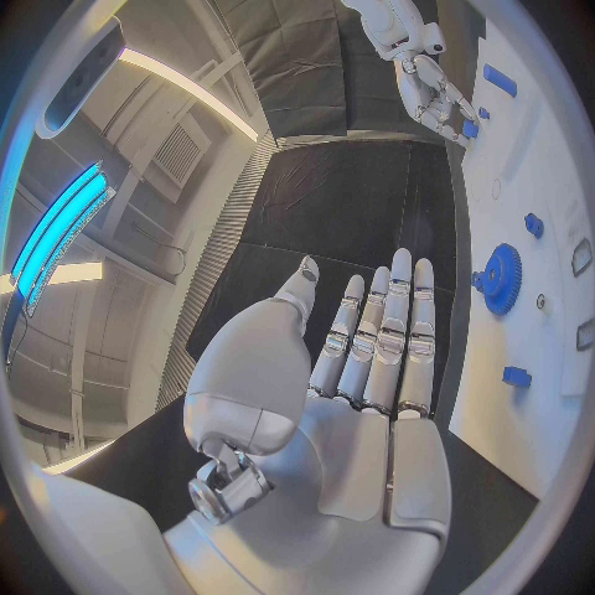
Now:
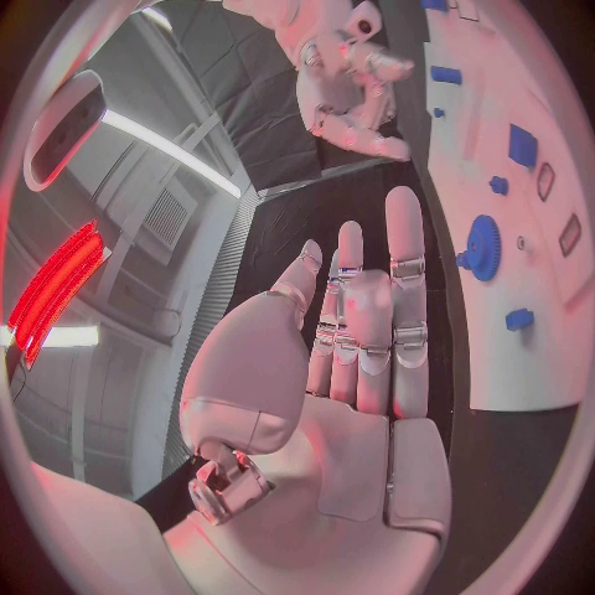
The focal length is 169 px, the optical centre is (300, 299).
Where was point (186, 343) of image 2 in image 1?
[189, 283]
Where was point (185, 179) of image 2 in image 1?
[200, 115]
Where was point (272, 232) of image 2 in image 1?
[286, 184]
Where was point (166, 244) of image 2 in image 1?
[176, 182]
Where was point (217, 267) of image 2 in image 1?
[226, 210]
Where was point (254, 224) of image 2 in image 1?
[269, 173]
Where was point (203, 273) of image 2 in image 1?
[212, 214]
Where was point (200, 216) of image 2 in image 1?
[213, 155]
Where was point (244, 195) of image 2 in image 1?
[261, 140]
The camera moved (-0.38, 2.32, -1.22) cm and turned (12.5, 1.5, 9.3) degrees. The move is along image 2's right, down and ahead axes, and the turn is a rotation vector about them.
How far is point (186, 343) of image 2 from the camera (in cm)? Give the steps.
In image 1: (189, 283)
Lens distortion: too large to triangulate
Depth by eye ≈ 132.3 cm
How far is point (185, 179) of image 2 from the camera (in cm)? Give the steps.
In image 1: (200, 115)
Lens distortion: too large to triangulate
Depth by eye ≈ 175.2 cm
